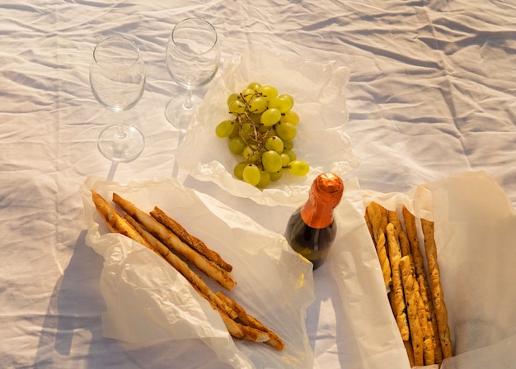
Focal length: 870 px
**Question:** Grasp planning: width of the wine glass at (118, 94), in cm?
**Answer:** About 6.3 cm

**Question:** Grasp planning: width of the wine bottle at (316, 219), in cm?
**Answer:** About 5.5 cm

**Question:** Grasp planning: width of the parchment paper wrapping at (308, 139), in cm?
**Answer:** About 24.6 cm

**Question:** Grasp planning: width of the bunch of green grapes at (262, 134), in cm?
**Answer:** About 10.6 cm

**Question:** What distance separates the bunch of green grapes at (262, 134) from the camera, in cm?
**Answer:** About 116.6 cm

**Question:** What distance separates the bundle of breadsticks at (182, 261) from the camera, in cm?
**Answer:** About 107.0 cm

